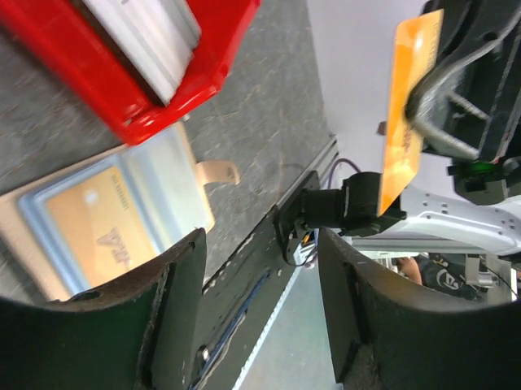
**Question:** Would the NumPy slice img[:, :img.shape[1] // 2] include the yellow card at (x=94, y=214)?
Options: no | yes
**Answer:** yes

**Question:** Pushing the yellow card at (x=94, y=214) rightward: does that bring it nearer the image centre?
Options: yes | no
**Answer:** yes

